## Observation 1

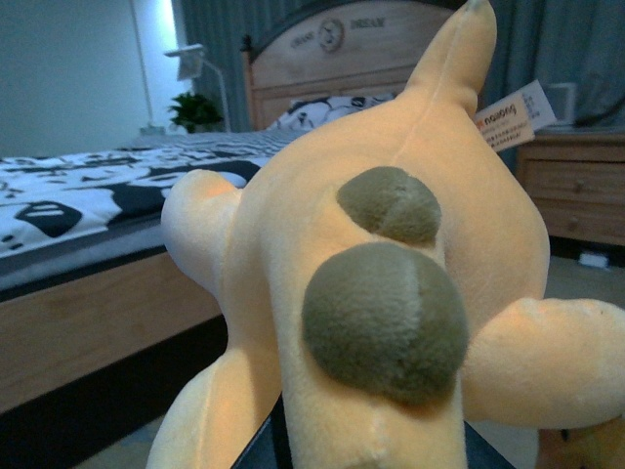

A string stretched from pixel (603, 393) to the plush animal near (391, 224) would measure 8.7 cm.
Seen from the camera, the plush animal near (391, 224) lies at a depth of 6.7 cm.
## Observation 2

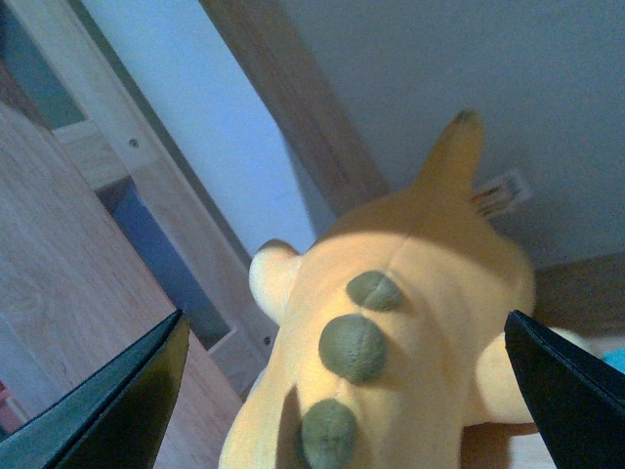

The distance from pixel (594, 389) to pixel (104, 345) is 23.0 cm.
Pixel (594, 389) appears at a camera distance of 7.2 cm.
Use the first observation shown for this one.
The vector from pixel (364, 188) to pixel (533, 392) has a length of 8.2 cm.
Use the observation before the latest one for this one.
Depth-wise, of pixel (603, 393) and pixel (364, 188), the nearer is pixel (364, 188).
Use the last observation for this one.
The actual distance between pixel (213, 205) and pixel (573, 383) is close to 56.1 cm.
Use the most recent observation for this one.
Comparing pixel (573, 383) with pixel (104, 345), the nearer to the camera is pixel (573, 383).
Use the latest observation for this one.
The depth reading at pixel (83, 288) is 22.0 cm.
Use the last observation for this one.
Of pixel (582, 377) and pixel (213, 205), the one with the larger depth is pixel (213, 205).
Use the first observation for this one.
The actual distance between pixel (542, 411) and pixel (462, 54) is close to 13.3 cm.
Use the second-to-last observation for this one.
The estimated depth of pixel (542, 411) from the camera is 10.9 cm.
